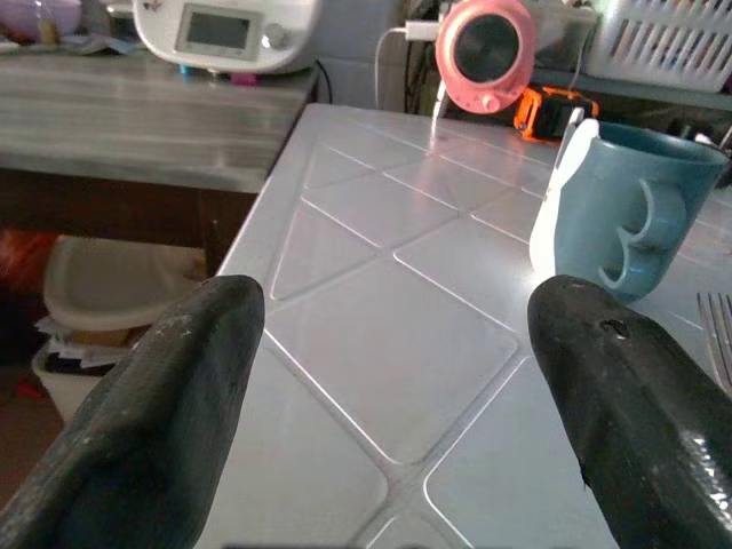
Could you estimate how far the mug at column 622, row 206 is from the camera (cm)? 22.7 cm
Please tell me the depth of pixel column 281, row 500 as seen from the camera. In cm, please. 14.1 cm
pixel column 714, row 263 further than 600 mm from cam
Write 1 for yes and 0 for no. 0
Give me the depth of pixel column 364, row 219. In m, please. 0.339 m
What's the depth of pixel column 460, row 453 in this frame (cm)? 16.5 cm
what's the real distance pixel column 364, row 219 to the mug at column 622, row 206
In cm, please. 17.1 cm
